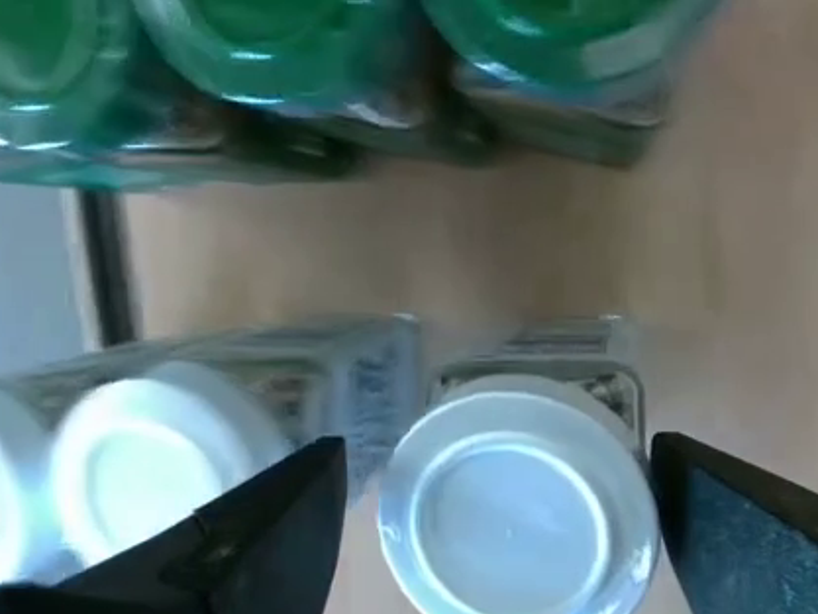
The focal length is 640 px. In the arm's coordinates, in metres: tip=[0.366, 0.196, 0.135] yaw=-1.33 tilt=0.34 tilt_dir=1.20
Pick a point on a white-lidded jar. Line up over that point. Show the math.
White-lidded jar: pixel (516, 512)
Spot straight below the gripper: (503, 462)
Offset right in the picture: about 0.005 m
Offset up in the picture: about -0.001 m
Picture right, in the arm's axes = (cos(yaw), sin(yaw)) = (cos(-1.33), sin(-1.33)) = (0.238, -0.971)
Picture up, in the arm's axes = (-sin(yaw), cos(yaw)) = (0.971, 0.238)
Move = offset right * picture right + offset up * picture up = 0.005 * (0.238, -0.971) + (-0.001) * (0.971, 0.238) = (0.000, -0.005) m
Goal = tip + move = (0.366, 0.196) + (0.000, -0.005) = (0.366, 0.191) m
Distance to move = sqrt(0.000^2 + (-0.005)^2) = 0.005 m
Already lined up (within 0.02 m)? 0.005 < 0.02, so yes
